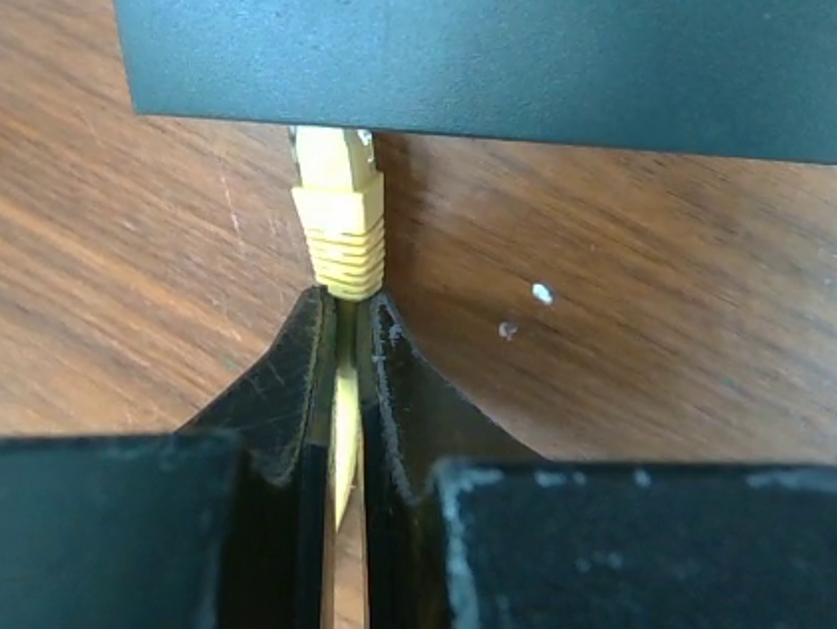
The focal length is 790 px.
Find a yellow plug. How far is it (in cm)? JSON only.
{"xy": [336, 198], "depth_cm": 12.5}
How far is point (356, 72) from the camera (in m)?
0.106
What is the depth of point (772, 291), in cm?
12.0
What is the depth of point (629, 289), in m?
0.130
